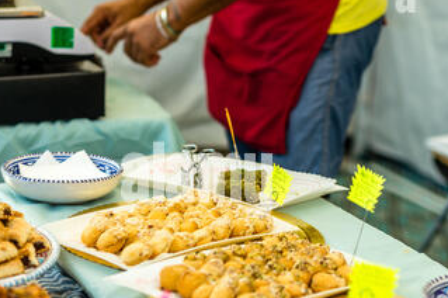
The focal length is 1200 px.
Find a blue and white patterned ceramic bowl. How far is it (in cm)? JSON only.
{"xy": [62, 186], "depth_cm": 197.0}
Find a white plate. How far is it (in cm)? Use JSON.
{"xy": [80, 222], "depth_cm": 186.6}
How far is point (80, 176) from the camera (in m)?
2.034
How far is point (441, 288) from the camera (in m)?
1.622
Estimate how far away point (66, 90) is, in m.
2.524
